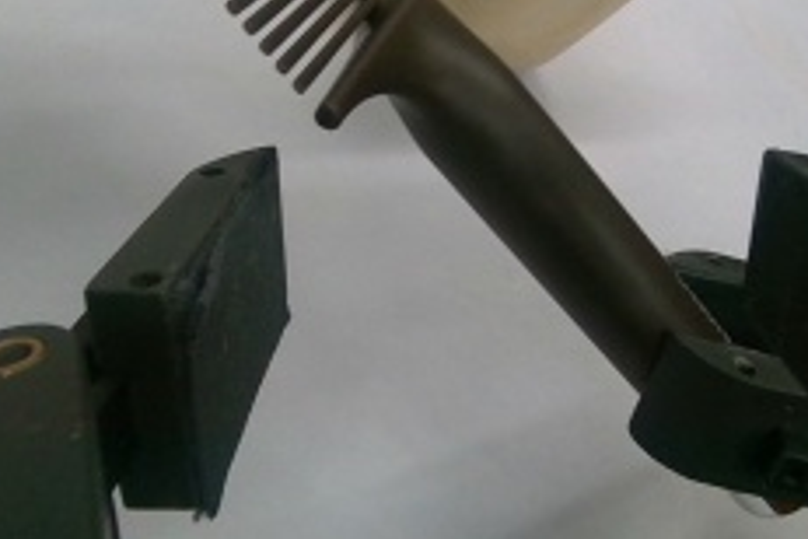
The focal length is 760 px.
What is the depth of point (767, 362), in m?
0.123
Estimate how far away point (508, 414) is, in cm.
21.1
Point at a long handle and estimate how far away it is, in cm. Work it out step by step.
Pixel: (494, 145)
Opposite edges: (367, 51), (700, 334)
Size in the image = √((700 - 367)² + (334 - 51)²) = 437 px
Real size ≈ 7.1 cm
Depth = focal length · real size / size in the image = 760 · 7.1 / 437 = 12.3 cm
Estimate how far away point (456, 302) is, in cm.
21.8
